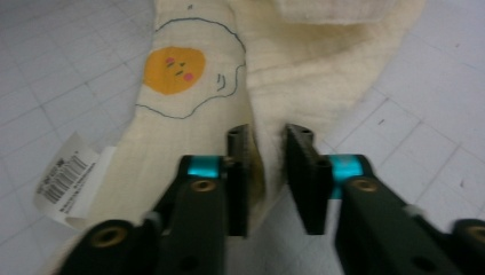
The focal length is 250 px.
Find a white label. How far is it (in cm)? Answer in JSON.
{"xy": [73, 175], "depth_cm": 10.6}
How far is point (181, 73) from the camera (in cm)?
13.8
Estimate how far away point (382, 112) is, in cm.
12.8
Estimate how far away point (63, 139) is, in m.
0.118
